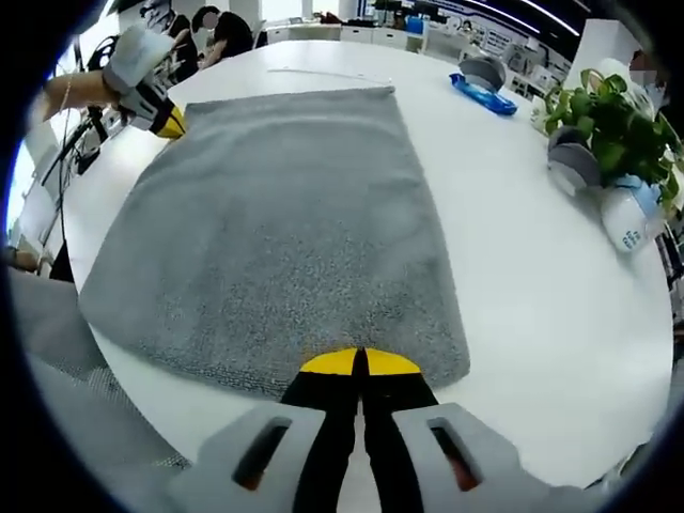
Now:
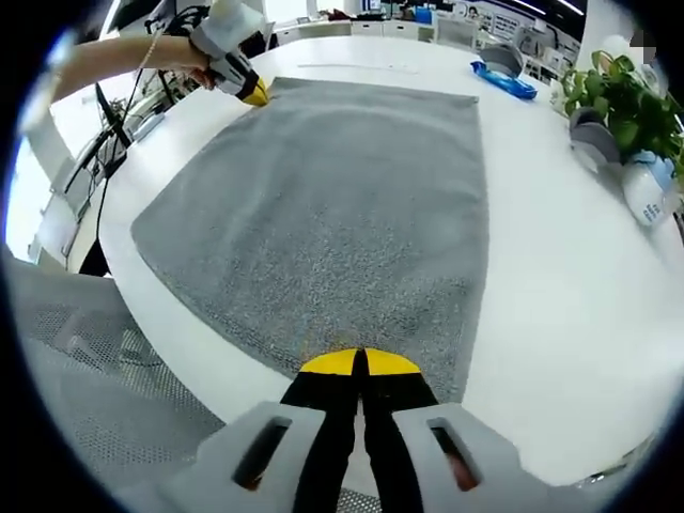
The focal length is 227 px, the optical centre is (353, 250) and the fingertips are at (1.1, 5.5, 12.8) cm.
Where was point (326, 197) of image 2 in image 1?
[273, 215]
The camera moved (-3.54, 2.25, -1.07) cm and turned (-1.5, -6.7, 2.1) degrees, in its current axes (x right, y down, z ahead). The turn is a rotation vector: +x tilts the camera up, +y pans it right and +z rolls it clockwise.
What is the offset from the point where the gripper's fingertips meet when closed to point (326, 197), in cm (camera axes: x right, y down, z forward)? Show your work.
Match in image 1: (273, 215)
Lens distortion: too large to triangulate
Depth by eye ≈ 17.7 cm
Right of the camera ≈ -2.1 cm
Down from the camera ≈ -4.3 cm
Offset = (right, down, depth) - fingertips = (-2.1, -4.3, 17.7) - (1.1, 5.5, 12.8) = (-3.2, -9.8, 4.9) cm
Between the fingers? no
